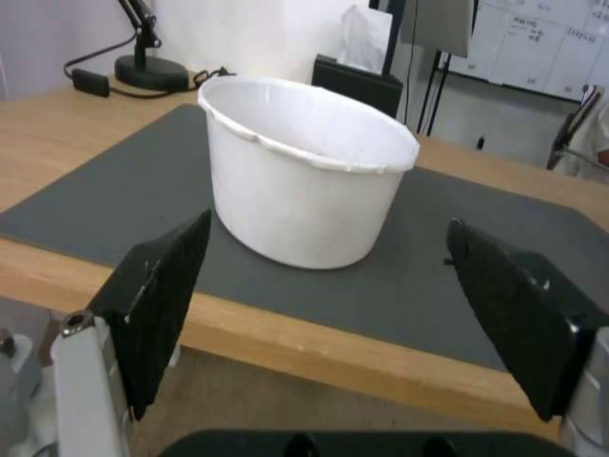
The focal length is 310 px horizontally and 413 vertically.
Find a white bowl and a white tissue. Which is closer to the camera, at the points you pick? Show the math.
White bowl: pixel (309, 164), depth ≈ 23.5 cm
White tissue: pixel (366, 26), depth ≈ 67.6 cm
Comparison: 23.5 < 67.6
Closer to the camera: white bowl
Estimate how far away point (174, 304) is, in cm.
9.8
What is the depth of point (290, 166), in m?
0.239
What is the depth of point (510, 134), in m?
2.893
